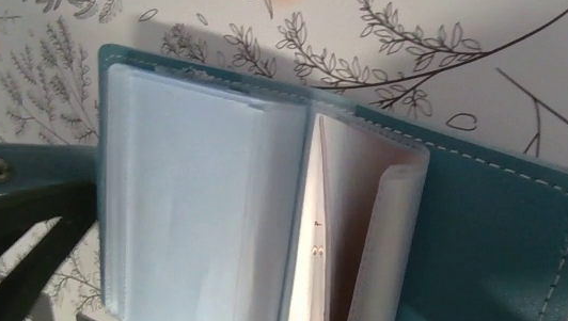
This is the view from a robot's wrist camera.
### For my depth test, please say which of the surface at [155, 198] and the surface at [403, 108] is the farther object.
The surface at [155, 198].

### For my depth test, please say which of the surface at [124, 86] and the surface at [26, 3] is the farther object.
The surface at [26, 3].

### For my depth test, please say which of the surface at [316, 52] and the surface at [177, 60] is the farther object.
The surface at [177, 60].

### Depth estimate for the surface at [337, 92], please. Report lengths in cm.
12.4 cm.

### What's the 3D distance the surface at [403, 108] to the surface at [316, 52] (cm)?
3.0 cm.

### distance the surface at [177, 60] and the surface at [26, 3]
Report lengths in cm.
10.8 cm.

